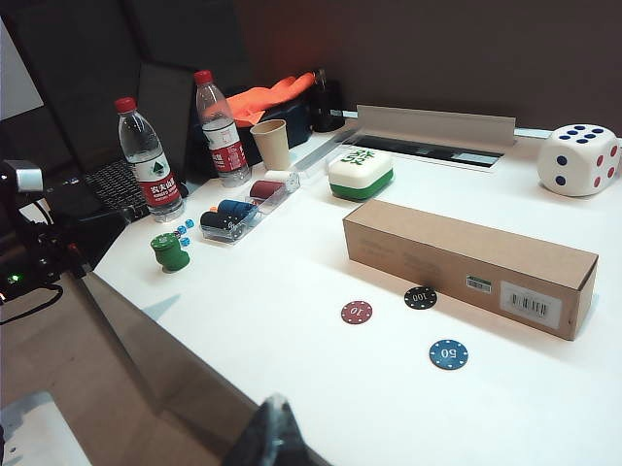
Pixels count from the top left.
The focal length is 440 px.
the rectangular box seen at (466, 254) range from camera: 48.6 cm
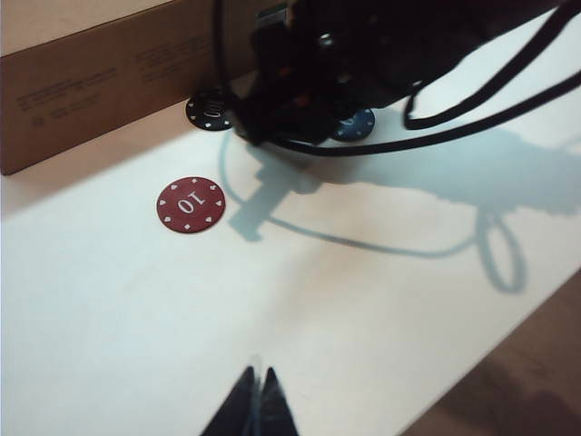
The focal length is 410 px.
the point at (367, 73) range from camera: 18.0 cm
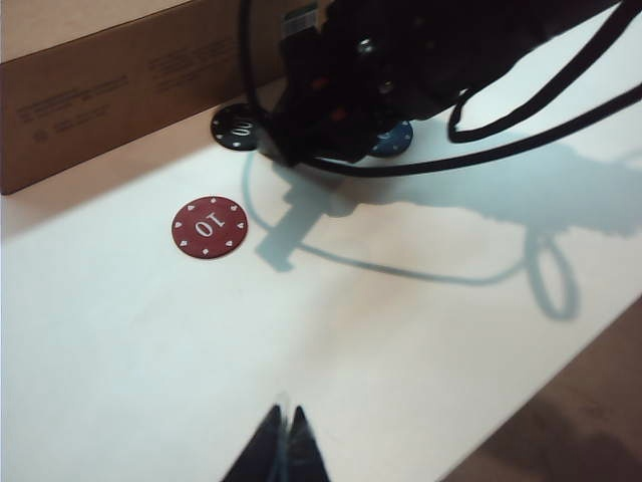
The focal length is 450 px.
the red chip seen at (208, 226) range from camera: 23.8 cm
